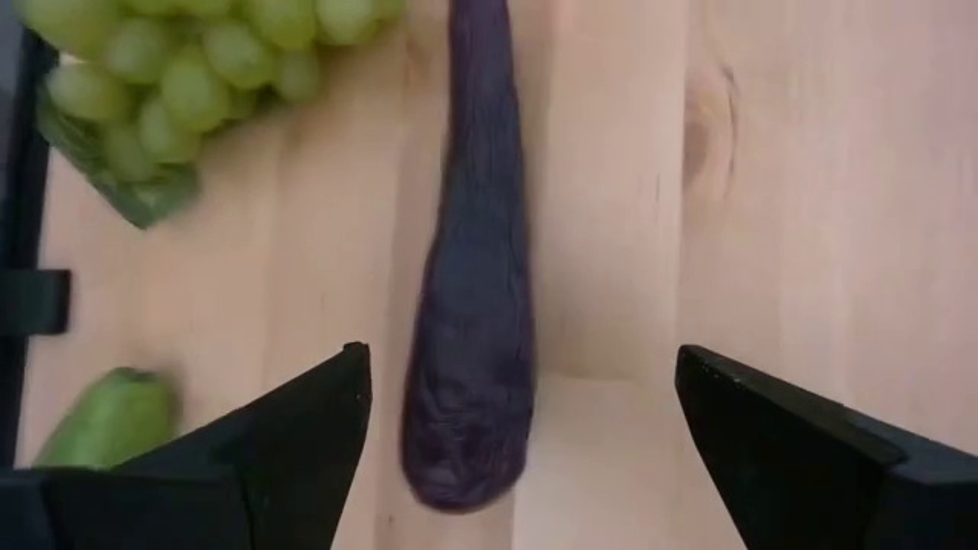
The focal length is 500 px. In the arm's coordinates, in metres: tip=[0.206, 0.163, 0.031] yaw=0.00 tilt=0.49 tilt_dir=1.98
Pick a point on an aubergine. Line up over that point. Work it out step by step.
Aubergine: at (476, 306)
Where the gripper would land: (541, 357)
Gap right in the image ≈ -0.016 m
Gap up in the image ≈ 0.014 m
Image right, in the arm's axes = (cos(yaw), sin(yaw)) = (cos(0.00), sin(0.00)) = (1.000, 0.000)
Image up, in the arm's axes = (-sin(yaw), cos(yaw)) = (0.000, 1.000)
Move = gap right × image right + gap up × image up = -0.016 × (1.000, 0.000) + 0.014 × (0.000, 1.000) = (-0.016, 0.014) m
Target = tip + move = (0.206, 0.163) + (-0.016, 0.014) = (0.190, 0.177) m
Length of the move = √((-0.016)² + 0.014²) = 0.021 m
Already lined up (within 0.02 m)? 0.021 ≥ 0.02, so no
